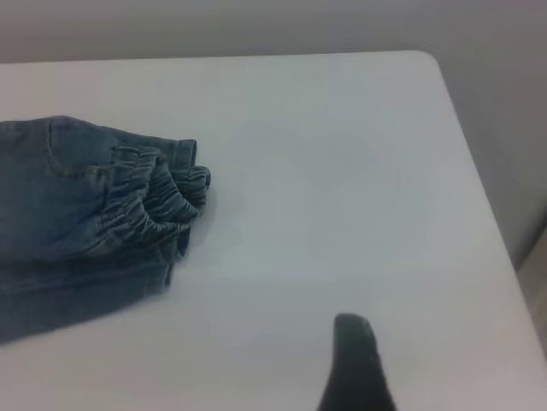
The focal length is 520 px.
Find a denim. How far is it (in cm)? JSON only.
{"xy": [101, 203], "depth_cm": 47.0}
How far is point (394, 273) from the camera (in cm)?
50.9
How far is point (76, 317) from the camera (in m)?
0.467
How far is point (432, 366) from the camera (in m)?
0.451
